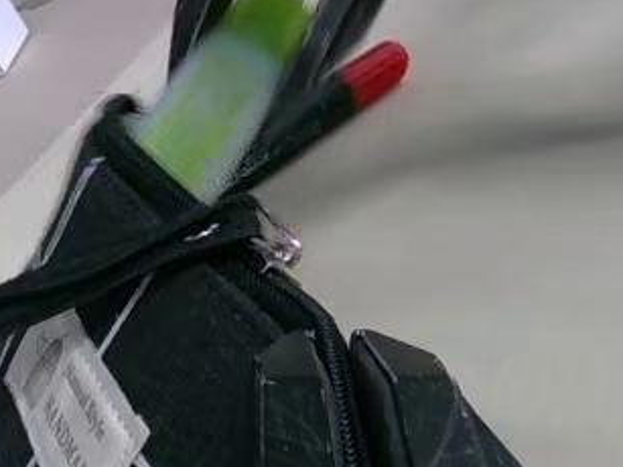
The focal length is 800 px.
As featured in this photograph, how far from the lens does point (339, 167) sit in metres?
0.287

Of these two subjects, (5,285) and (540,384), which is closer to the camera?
(5,285)

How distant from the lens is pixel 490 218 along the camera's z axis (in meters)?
0.233

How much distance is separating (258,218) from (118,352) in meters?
0.034

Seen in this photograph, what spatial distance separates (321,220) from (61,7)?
519 mm

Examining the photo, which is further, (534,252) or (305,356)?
(534,252)

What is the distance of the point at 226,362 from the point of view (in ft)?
0.391

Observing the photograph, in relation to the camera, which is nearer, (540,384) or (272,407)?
(272,407)

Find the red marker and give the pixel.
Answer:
[354,78]

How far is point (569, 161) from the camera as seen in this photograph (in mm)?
243

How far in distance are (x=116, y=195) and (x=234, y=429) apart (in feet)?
0.304

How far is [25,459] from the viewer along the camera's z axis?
0.489 ft

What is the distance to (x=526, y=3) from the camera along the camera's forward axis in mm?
342

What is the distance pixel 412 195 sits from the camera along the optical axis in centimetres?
25.5

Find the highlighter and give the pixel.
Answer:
(218,78)

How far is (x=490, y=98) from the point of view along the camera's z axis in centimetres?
28.8

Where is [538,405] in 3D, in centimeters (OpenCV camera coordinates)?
(4.9, 3.8, 17.4)

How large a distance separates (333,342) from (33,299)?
0.187ft

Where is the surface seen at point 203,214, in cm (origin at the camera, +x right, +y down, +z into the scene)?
(-1.9, -0.3, 13.8)
